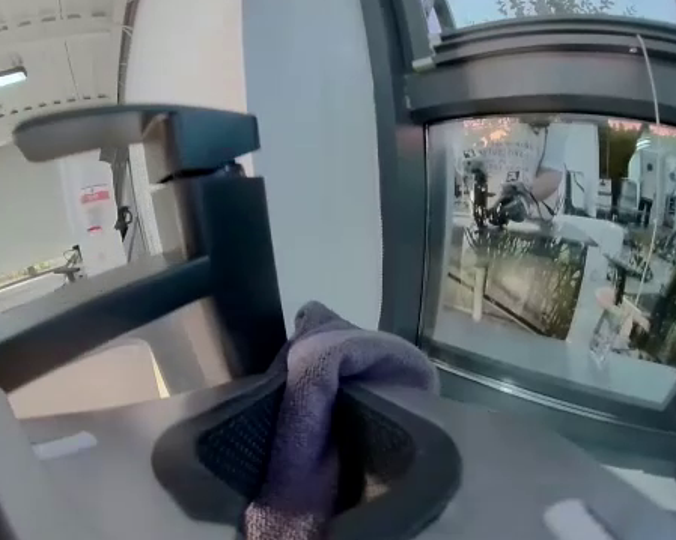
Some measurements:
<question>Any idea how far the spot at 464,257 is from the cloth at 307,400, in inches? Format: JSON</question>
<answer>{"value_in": 20.4}</answer>
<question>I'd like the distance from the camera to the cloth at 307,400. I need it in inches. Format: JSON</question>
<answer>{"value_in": 3.4}</answer>
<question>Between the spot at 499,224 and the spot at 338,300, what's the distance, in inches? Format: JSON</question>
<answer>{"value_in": 14.6}</answer>
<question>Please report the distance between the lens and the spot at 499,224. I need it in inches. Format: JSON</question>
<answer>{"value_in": 16.7}</answer>
